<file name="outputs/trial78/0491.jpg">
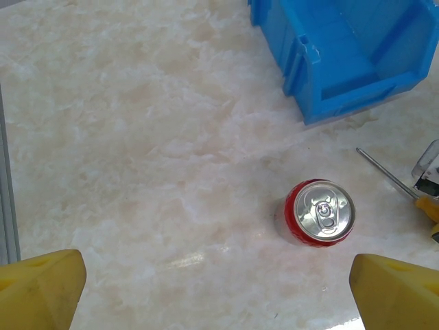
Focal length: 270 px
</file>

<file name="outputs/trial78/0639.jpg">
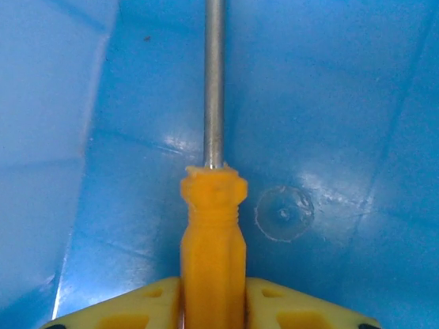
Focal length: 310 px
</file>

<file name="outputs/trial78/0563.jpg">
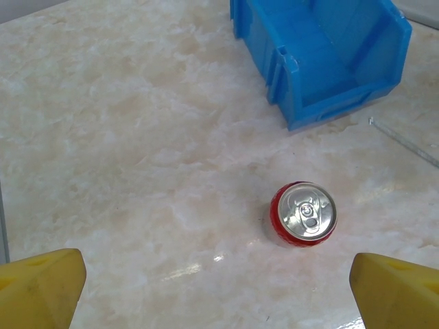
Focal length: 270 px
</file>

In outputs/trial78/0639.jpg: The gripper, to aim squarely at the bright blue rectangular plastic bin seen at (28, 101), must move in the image up.
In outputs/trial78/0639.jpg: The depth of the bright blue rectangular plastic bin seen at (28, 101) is 0.068 m.
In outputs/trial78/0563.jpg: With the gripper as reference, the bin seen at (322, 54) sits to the right.
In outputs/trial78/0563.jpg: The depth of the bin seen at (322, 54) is 0.432 m.
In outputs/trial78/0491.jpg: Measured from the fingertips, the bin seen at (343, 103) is 0.306 m away.
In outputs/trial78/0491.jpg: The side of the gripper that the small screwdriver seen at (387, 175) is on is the right.
